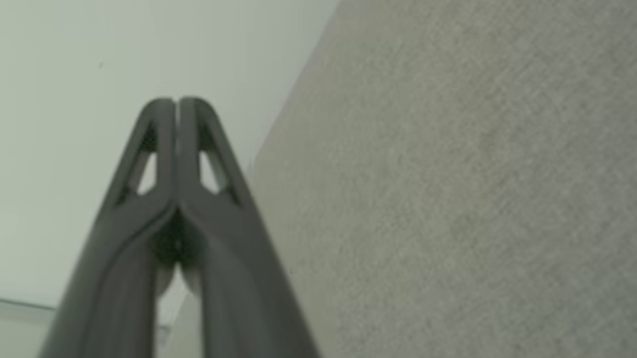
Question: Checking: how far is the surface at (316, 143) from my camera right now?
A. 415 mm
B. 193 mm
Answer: A. 415 mm

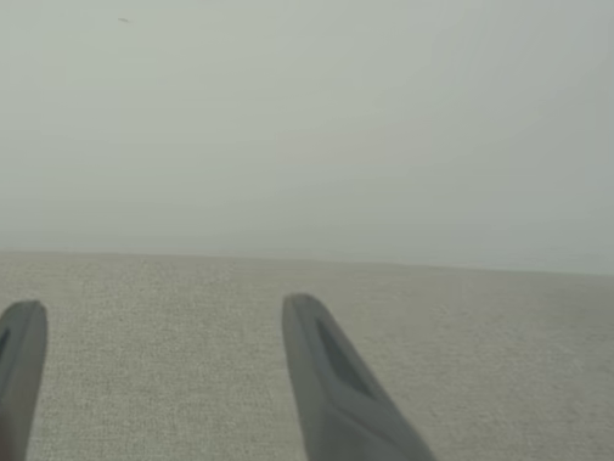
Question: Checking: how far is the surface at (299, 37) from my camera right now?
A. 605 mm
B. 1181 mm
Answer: A. 605 mm

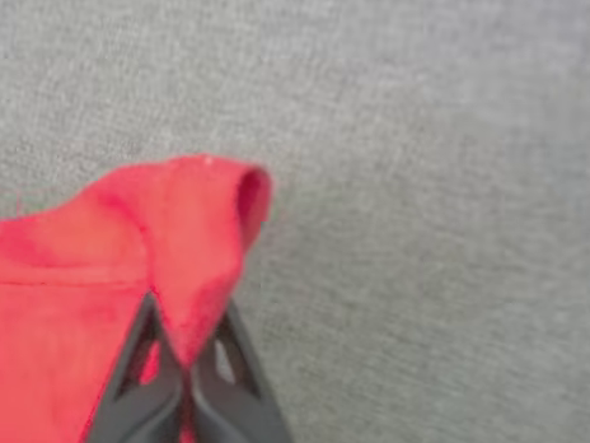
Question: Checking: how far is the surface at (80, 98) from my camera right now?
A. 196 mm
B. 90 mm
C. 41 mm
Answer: A. 196 mm

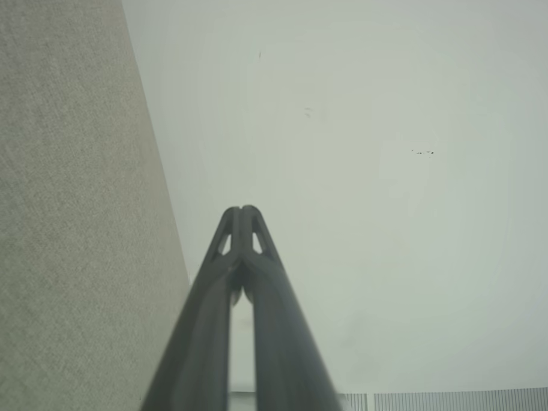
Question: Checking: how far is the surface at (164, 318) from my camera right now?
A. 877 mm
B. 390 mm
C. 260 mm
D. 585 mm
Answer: B. 390 mm

